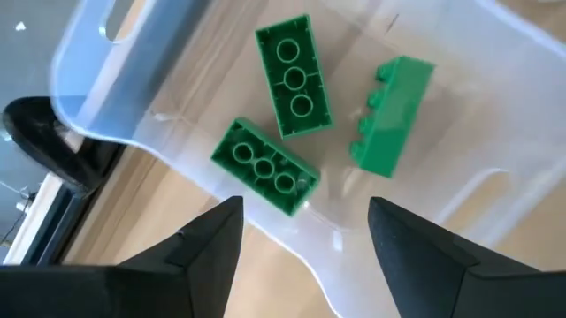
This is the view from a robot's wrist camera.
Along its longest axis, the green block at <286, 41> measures 6.4 centimeters.
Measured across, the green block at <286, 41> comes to 3.1 centimeters.
